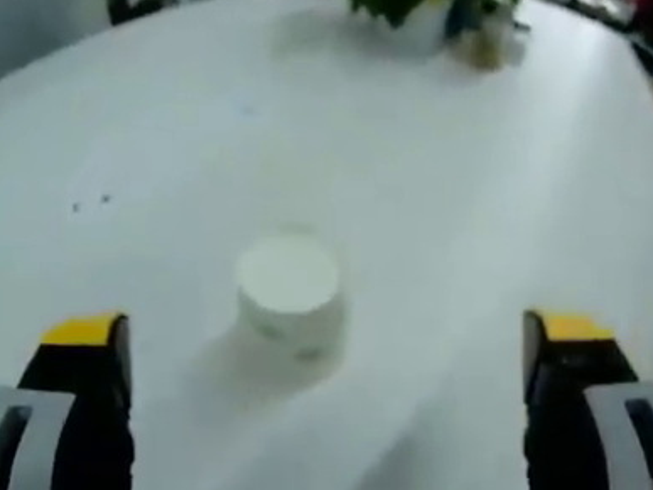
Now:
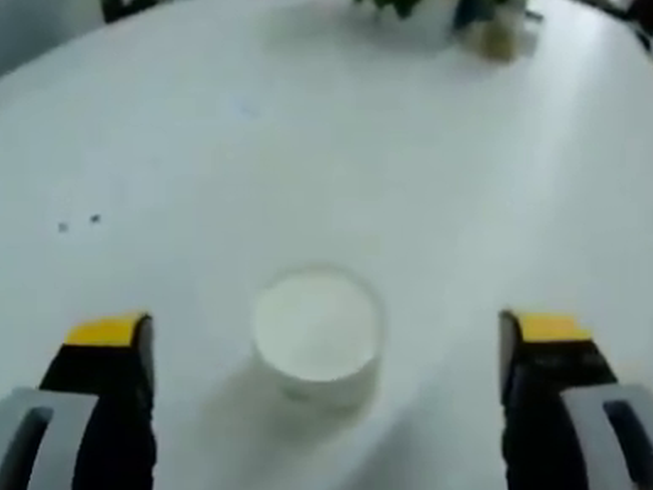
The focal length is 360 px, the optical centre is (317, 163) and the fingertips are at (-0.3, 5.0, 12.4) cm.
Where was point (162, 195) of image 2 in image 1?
[161, 186]
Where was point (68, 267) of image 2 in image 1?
[69, 252]
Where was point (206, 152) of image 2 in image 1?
[206, 147]
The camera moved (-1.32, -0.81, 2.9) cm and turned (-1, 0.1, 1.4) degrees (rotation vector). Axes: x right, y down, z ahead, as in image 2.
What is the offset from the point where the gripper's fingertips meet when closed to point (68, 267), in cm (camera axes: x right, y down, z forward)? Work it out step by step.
Same point in image 1: (69, 252)
Lens distortion: too large to triangulate
Estimated depth ≈ 22.3 cm
Right of the camera ≈ -19.5 cm
Down from the camera ≈ 8.1 cm
From the fingertips = (right, down, depth) − fingertips = (-19.5, 8.1, 22.3) − (-0.3, 5.0, 12.4) = (-19.2, 3.1, 9.9) cm
Between the fingers? no
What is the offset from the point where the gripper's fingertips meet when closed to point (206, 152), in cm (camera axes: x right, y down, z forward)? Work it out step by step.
Same point in image 1: (206, 147)
Lens distortion: small
With the camera's turn undone = (206, 147) rotated by (1, -0.1, -1.4) degrees = (205, 143)
Shift in y = 143 − 152 = -9 px, too small to triangulate
Estimated depth ≈ 33.4 cm
Right of the camera ≈ -10.6 cm
Down from the camera ≈ -1.0 cm
From the fingertips = (right, down, depth) − fingertips = (-10.6, -1.0, 33.4) − (-0.3, 5.0, 12.4) = (-10.3, -6.0, 21.0) cm
Between the fingers? no
